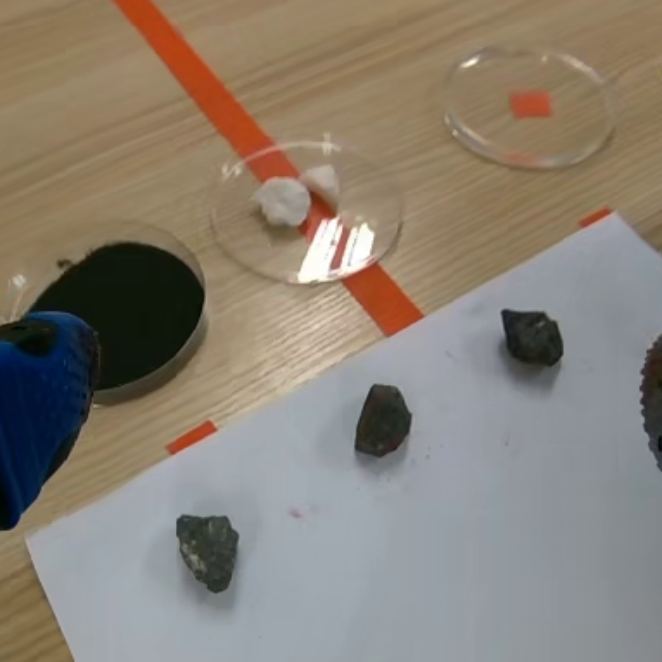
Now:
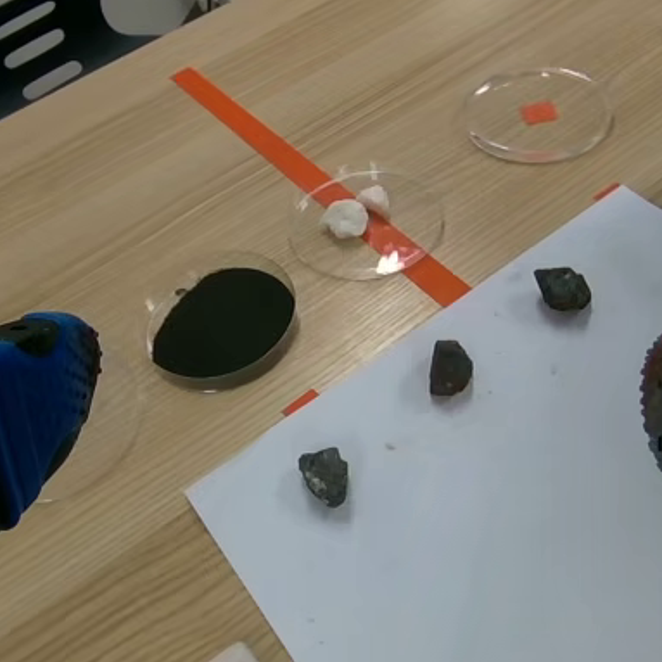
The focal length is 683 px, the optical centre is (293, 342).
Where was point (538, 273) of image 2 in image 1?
[506, 315]
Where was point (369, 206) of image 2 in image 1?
[313, 189]
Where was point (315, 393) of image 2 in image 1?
[212, 427]
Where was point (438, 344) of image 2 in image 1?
[373, 390]
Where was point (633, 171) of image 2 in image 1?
[627, 197]
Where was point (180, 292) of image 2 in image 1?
[63, 265]
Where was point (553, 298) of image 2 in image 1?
[520, 348]
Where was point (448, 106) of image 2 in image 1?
[426, 76]
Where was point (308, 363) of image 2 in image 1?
[210, 385]
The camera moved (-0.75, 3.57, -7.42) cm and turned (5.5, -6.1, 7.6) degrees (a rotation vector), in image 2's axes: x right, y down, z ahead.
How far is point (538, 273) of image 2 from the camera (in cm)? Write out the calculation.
Match in image 1: (506, 315)
Lens distortion: small
Corrected for the turn = (506, 315) rotated by (-5.5, 6.1, -7.6) degrees = (587, 347)
Shift in y = 347 − 273 = 74 px
Pixels from centre = 347 − 342 = 5 px
Depth = (focal length × move down − pixels from centre × move ahead) / shift = (683 × 3.57 − 5 × (-7.42)) / 74 = (2438.31 − (-37.1)) / 74 = 2475.41 / 74 = 33.5 cm
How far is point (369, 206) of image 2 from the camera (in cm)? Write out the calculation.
Match in image 1: (313, 189)
Lens distortion: small
Corrected for the turn = (313, 189) rotated by (-5.5, 6.1, -7.6) degrees = (369, 250)
Shift in y = 250 − 206 = 44 px
Pixels from centre = 250 − 342 = -92 px
Depth = (focal length × move down − pixels from centre × move ahead) / shift = (683 × 3.57 − (-92) × (-7.42)) / 44 = (2438.31 − 682.64) / 44 = 1755.67 / 44 = 39.9 cm
